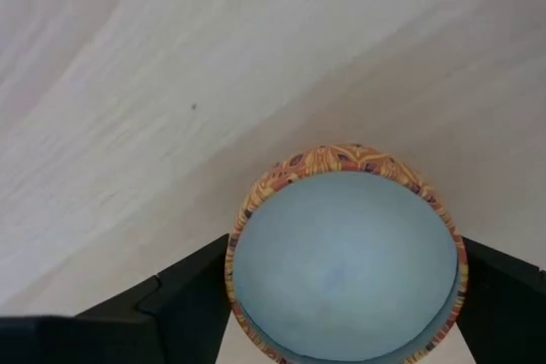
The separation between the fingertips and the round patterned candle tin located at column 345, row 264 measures 3.0 cm.
